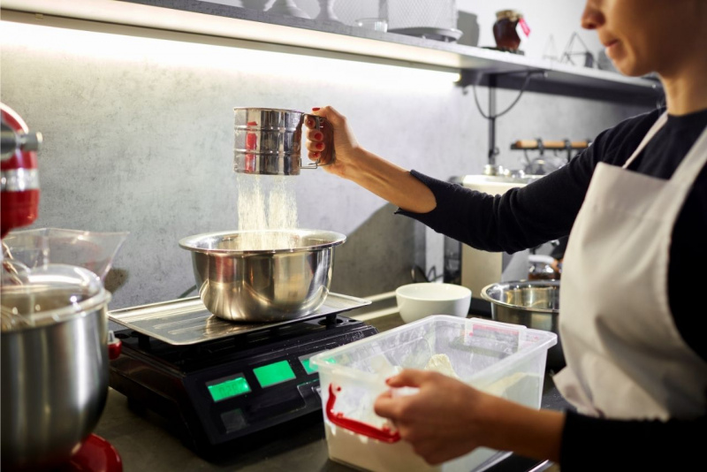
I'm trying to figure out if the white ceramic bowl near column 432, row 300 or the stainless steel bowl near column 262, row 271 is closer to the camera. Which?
The stainless steel bowl, it seems.
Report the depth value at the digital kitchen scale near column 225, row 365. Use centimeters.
I'd estimate 134.1 centimeters.
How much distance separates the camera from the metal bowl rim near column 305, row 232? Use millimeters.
1578 millimeters, roughly.
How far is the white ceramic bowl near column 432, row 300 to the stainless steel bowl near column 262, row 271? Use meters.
Just about 0.504 meters.
